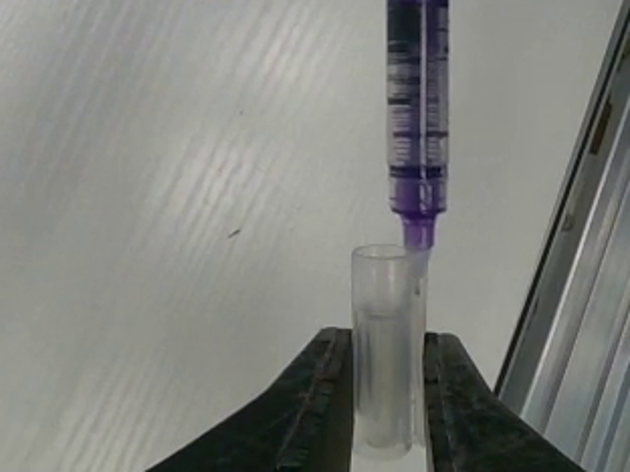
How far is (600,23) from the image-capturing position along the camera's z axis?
0.382m

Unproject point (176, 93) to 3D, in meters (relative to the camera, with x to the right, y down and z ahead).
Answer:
(-0.048, -0.050, 0.288)

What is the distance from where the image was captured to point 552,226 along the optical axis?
0.369m

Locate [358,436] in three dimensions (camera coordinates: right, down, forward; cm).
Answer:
(0.8, 3.8, 14.8)

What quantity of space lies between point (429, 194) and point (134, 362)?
184 mm

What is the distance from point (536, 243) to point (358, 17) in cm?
13.3

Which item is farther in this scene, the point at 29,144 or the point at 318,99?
the point at 318,99

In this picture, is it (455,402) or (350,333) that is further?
(350,333)

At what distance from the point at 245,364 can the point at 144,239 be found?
5.9cm

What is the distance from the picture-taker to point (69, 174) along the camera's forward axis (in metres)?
0.271

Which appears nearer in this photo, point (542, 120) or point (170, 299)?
point (170, 299)

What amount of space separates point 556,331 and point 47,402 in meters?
0.227

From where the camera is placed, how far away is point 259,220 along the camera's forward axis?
0.301 metres

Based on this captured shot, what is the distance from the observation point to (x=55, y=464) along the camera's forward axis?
0.880ft

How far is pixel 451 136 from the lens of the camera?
0.342 meters

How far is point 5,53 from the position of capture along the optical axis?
10.34 inches

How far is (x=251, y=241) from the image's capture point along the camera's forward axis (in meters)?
0.300

